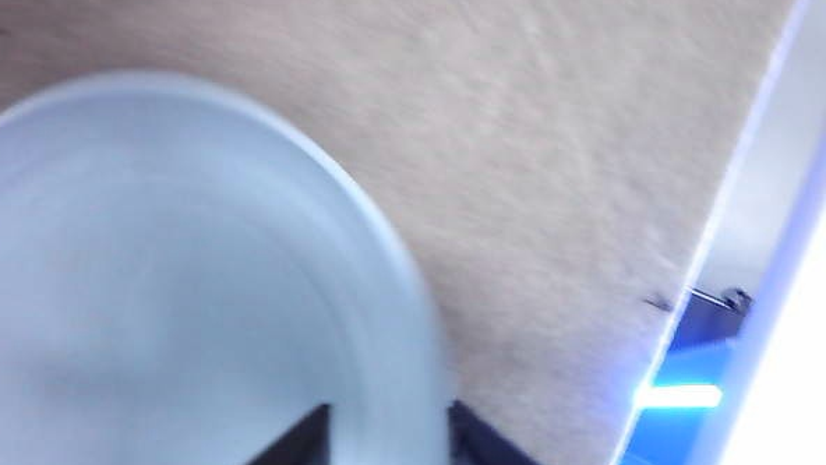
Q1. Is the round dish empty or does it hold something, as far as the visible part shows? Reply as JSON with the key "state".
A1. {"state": "empty"}

Q2. How far should the hand move laterally to line up with the blue plate at (144, 351)?
A2. Left 0.081 m.

Q3. How much further along its pointing direction must the tool tip go to reach the level of the blue plate at (144, 351)?
A3. Roughly 0.084 m.

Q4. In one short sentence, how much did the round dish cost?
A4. The photo can't show what the dish cost.

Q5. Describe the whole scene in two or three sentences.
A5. A blurry close-up shows part of a pale, round, plate-like object on a brownish-grey surface, with dark gripper tips at the bottom edge. On the right, a bright pale edge runs diagonally, with a glowing blue-white light and a very bright white area beside it.

